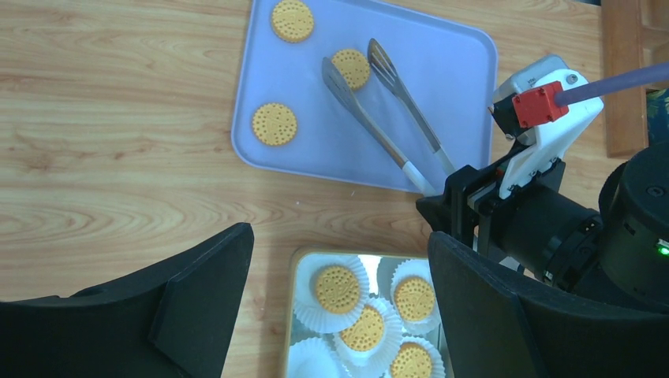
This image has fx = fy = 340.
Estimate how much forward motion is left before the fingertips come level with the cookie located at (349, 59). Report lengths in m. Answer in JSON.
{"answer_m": 0.291}

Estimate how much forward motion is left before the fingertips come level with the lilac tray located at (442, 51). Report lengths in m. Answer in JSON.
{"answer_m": 0.334}

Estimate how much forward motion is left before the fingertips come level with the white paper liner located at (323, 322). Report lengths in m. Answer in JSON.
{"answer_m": 0.038}

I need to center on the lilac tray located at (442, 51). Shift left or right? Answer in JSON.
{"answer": "right"}

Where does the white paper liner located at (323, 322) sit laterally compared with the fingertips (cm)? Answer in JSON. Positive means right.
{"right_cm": -1.7}

